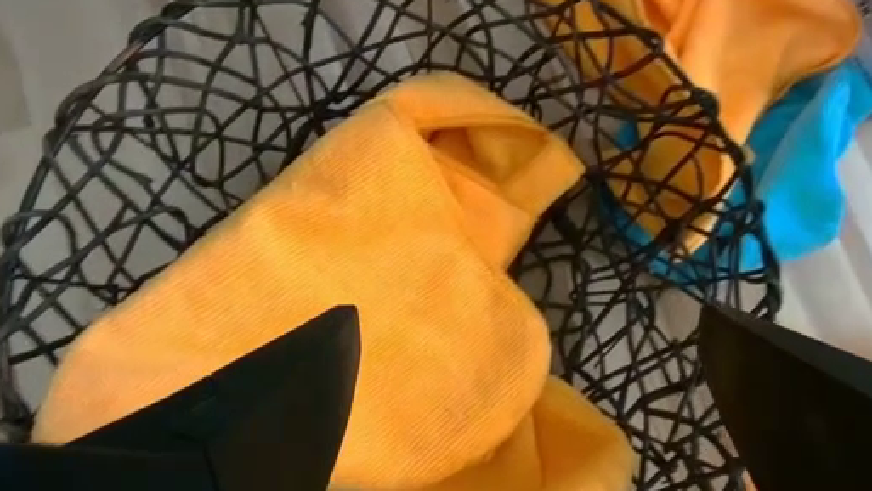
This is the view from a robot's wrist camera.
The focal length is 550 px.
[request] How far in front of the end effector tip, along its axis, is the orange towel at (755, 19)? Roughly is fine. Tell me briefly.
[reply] Around 28 cm to go.
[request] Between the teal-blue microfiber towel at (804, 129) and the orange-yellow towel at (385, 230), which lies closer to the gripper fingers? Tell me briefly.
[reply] It would be the orange-yellow towel.
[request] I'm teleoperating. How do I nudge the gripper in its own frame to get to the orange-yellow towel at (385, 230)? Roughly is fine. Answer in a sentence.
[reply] It's 5 cm left, 3 cm down and 14 cm forward in the gripper's frame.
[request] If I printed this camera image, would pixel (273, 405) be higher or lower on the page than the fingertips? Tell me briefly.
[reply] Pixel (273, 405) is lower in the camera image.
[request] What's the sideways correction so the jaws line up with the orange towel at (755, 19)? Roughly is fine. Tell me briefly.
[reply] Around 16 cm right.
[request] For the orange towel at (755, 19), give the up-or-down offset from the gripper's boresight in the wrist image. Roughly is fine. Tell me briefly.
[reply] Shift 6 cm up to line up.
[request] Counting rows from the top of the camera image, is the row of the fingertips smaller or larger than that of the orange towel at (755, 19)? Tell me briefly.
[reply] The row number is larger for the fingertips.
